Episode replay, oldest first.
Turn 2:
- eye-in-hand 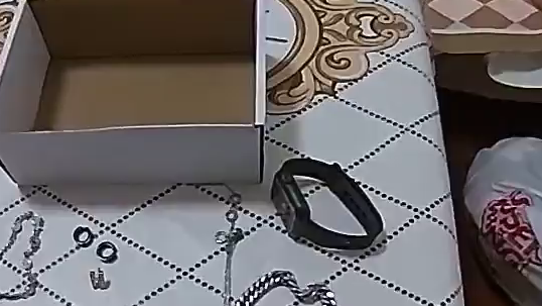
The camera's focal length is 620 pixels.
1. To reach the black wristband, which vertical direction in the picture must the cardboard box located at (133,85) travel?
down
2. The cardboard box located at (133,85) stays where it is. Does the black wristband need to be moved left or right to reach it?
left
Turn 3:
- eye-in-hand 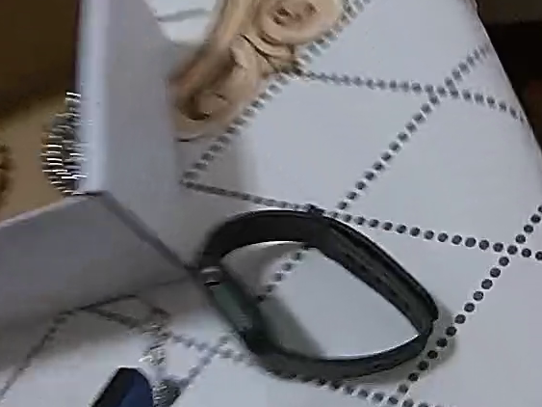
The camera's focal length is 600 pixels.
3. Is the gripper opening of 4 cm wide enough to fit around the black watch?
no
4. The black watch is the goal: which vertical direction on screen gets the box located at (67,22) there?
down
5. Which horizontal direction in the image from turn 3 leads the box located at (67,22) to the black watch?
right
